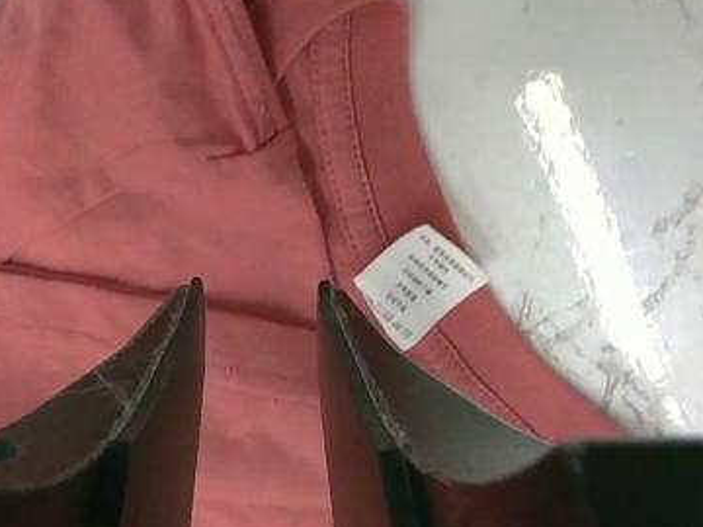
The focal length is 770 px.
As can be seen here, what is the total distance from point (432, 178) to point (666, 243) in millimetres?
64

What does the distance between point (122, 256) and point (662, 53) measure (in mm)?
160

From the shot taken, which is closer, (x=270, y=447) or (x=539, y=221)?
(x=539, y=221)

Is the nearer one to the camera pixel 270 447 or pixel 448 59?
pixel 448 59

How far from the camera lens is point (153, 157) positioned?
0.207m

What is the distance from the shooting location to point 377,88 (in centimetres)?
20.7

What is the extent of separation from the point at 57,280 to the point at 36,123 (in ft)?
0.167

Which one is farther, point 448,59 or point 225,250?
point 225,250

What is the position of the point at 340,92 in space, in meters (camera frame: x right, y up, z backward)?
(-0.003, 0.047, -0.207)

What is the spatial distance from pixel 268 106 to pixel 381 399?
0.129m

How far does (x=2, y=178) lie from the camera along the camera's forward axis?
22.0cm

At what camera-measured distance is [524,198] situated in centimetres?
21.4

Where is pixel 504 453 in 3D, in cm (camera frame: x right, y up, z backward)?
(1.4, -1.8, -7.5)

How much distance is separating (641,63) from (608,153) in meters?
0.024

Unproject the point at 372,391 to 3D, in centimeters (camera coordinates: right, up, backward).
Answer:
(0.2, -1.5, -9.5)

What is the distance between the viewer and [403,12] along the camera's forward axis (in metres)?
0.198

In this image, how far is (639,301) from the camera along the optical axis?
22.0cm

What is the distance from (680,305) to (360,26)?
115 mm

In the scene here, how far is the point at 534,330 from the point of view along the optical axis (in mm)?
226

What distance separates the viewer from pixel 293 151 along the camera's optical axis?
21.1 centimetres

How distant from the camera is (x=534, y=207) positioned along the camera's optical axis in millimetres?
215
